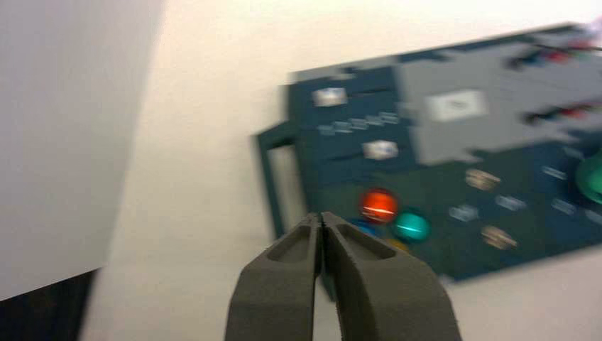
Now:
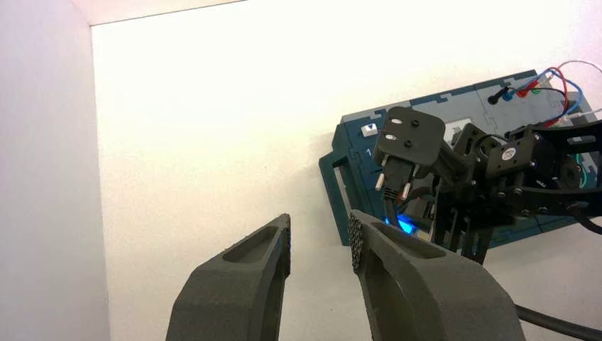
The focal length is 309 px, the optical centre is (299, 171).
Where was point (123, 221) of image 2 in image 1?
[184, 73]
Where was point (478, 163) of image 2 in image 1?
moved
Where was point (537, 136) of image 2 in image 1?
moved
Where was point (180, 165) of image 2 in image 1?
[275, 35]
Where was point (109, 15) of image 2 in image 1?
out of view
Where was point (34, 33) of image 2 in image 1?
out of view
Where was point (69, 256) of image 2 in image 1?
[112, 80]
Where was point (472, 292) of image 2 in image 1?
on the gripper
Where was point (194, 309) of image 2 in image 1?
on the gripper
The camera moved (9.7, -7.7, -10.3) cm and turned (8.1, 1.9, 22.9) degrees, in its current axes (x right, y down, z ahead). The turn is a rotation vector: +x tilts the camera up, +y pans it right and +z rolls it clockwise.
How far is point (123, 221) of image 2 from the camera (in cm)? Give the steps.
In image 1: (184, 73)
Lens distortion: small
With the camera's turn undone = (184, 73) rotated by (-8.1, -1.9, -22.9) degrees = (155, 170)
Shift in y = 170 - 221 = -51 px
Pixels from centre = 170 - 171 = -1 px
Depth = (focal length × move down - pixels from centre × move ahead) / shift = (309 × (-7.7) - (-1) × (-10.3)) / (-51) = (-2379.3 - 10.3) / (-51) = -2389.6 / (-51) = 46.9 cm
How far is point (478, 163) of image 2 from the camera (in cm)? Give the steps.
In image 1: it moved, so can't triangulate
Depth ≈ 24.2 cm
